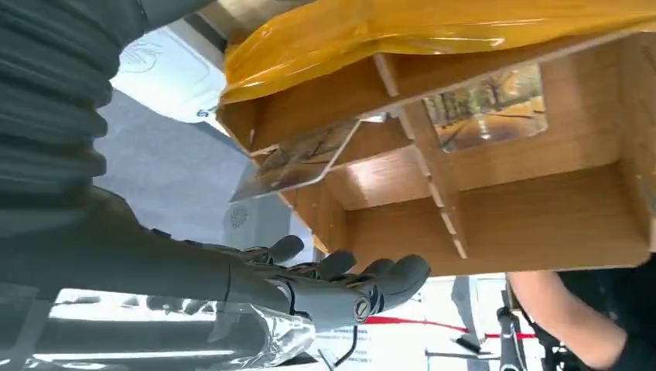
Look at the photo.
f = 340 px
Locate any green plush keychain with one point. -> not found
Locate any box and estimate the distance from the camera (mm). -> (534, 224), 211 mm
